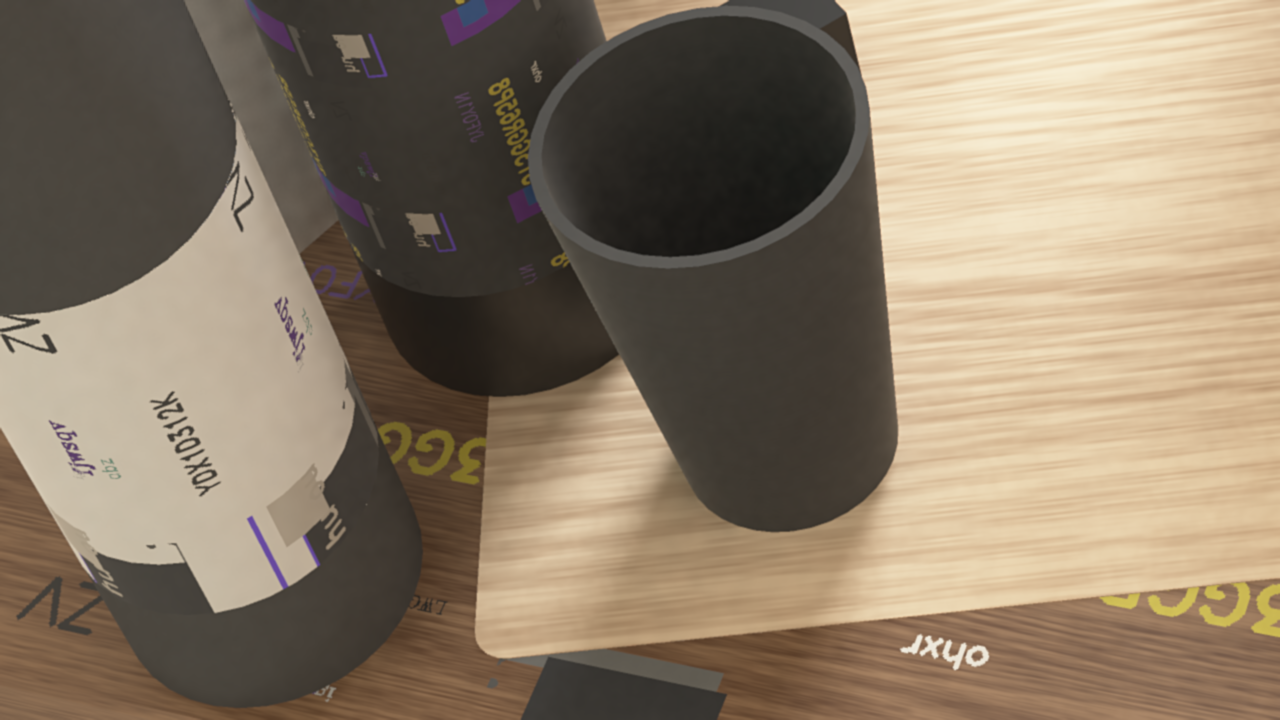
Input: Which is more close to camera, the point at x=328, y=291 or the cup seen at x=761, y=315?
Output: cup seen at x=761, y=315
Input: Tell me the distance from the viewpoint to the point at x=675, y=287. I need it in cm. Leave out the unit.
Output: 72.7
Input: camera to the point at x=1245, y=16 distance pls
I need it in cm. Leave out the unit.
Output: 88.3
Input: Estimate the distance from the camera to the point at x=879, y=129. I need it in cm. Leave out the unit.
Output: 88.6
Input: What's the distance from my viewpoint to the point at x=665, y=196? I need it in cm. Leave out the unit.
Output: 79.7
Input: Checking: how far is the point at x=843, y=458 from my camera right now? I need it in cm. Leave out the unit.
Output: 79.5
